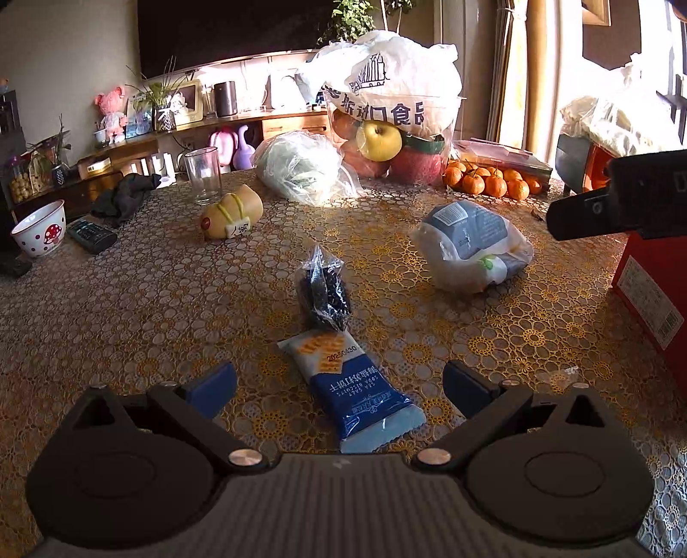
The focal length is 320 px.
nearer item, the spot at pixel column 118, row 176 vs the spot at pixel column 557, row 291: the spot at pixel column 557, row 291
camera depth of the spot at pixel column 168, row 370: 0.200 metres
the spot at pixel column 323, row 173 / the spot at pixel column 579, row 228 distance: 0.357 metres
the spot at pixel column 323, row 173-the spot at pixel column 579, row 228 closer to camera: the spot at pixel column 579, row 228
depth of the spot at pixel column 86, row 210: 1.502 metres
